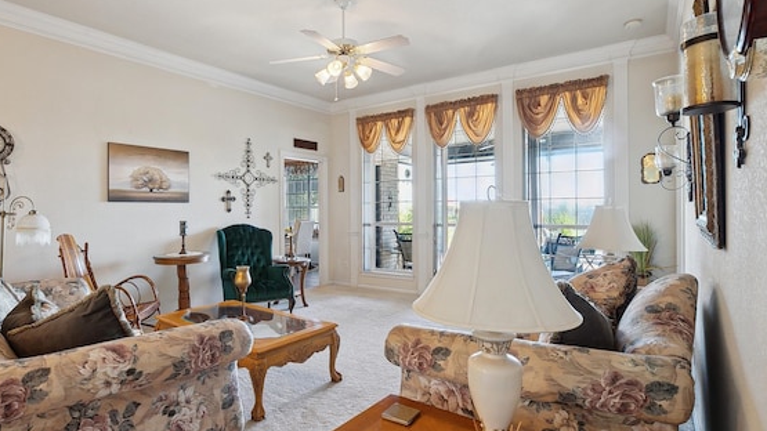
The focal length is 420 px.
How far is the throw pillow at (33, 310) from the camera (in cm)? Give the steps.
Opposite edges: (2, 334), (44, 293)
Physical size ≈ 23.3 cm
Apparent size = sqrt((44 - 2)^2 + (334 - 293)^2) = 59 px
Distance = focal length * physical size / apparent size = 420 * 23.3 / 59 = 165.9 cm
